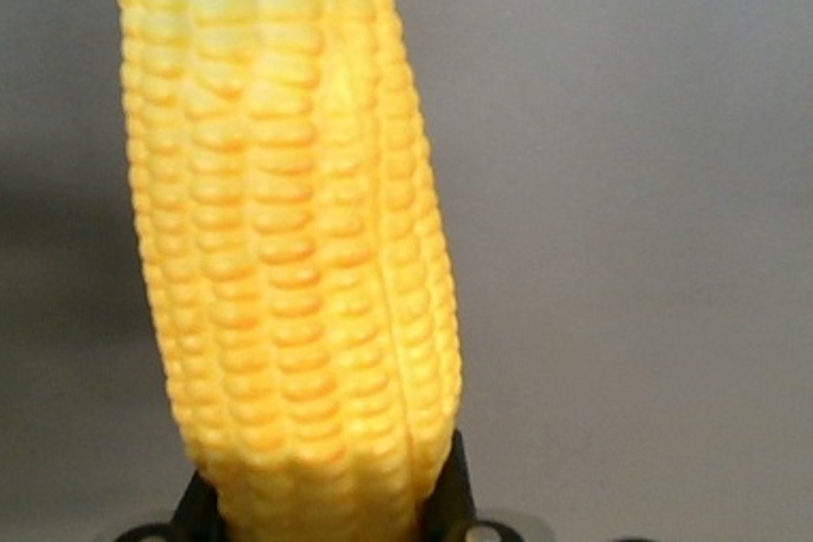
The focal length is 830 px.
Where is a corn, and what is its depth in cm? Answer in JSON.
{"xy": [299, 285], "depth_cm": 11.2}
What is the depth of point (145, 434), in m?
0.363
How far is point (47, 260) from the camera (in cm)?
33.1
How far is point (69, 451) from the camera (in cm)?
36.6
